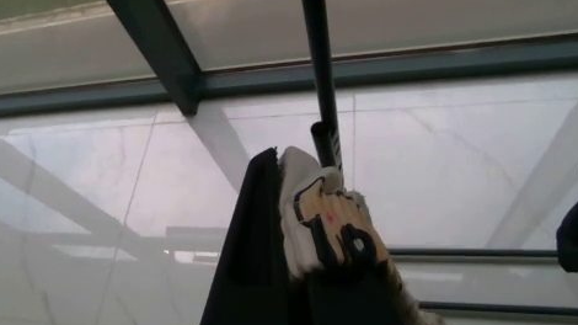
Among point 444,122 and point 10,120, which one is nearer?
point 444,122

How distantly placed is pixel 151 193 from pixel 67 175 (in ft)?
1.357

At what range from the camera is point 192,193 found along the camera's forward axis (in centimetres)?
139.4

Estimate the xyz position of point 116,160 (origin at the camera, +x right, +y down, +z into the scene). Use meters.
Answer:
(-0.683, -0.007, 1.528)

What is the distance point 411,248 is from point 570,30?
88.1 cm

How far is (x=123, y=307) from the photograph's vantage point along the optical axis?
4.030 ft

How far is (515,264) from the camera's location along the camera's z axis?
1118 mm

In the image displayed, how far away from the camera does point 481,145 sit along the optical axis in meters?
1.297

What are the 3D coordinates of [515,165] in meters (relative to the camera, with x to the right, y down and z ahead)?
(0.657, 0.010, 1.249)

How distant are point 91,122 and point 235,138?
672 mm

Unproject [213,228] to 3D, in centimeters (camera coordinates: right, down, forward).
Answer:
(-25.3, 22.0, 131.5)

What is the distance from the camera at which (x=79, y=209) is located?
4.728 ft

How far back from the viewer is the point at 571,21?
1.356m

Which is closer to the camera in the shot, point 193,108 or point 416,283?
point 416,283

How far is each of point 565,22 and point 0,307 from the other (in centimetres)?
208.9

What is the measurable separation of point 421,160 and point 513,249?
350 mm

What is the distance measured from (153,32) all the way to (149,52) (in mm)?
66

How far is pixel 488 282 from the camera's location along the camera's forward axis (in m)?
1.104

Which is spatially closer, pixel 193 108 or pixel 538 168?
pixel 538 168

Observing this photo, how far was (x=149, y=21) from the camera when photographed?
4.103 feet

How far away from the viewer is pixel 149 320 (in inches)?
47.07
